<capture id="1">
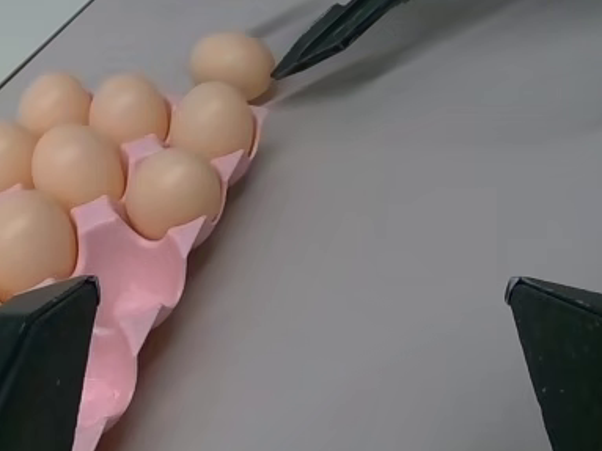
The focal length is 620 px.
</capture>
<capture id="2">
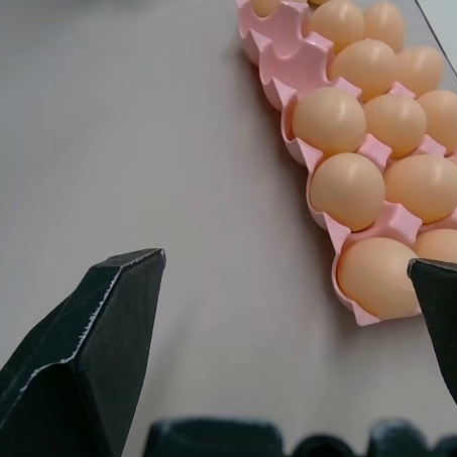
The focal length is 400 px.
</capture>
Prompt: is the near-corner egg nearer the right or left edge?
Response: right

